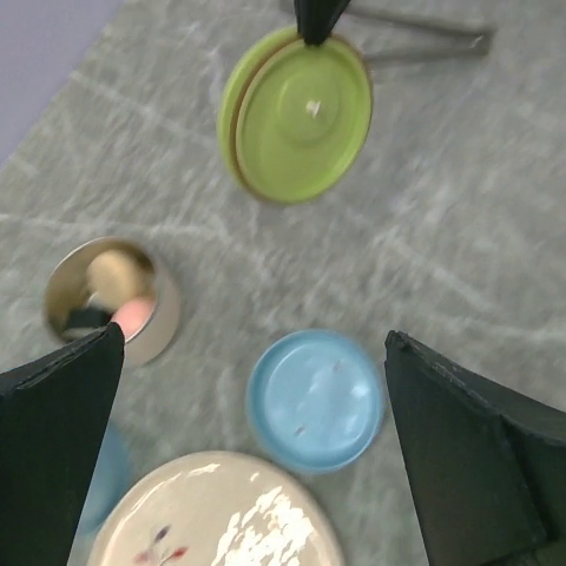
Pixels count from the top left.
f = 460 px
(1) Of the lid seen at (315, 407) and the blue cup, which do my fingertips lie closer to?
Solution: the lid
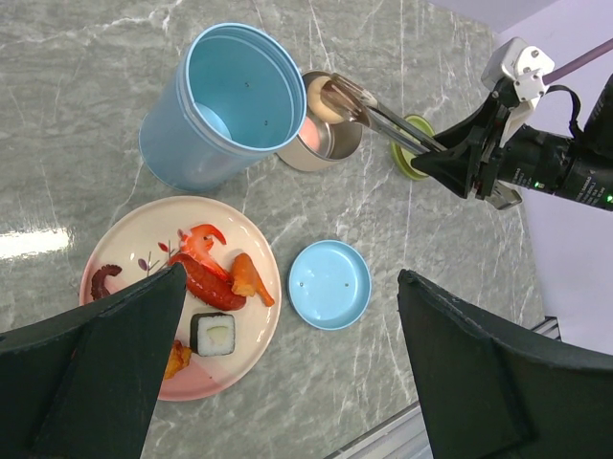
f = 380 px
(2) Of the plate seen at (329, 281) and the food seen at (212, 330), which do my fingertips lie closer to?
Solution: the food
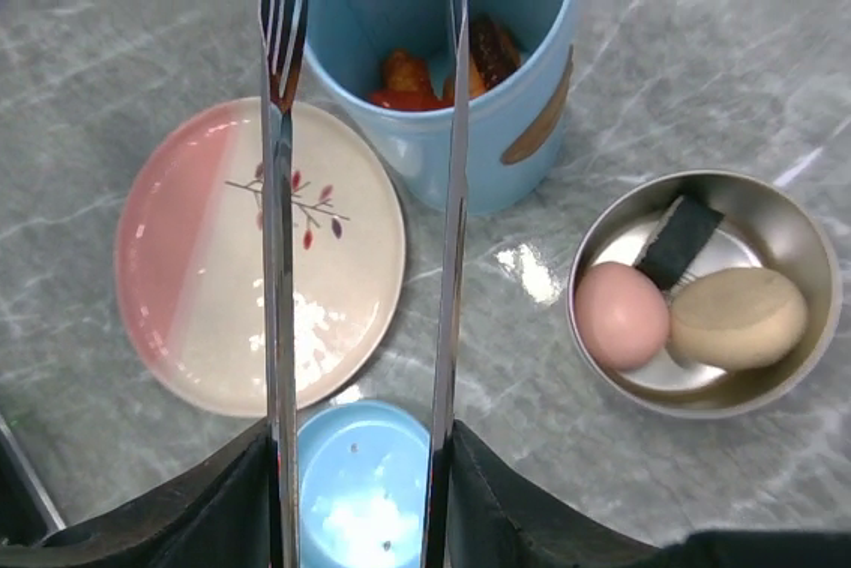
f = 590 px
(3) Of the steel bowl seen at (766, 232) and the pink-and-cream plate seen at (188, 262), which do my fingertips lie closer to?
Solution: the steel bowl
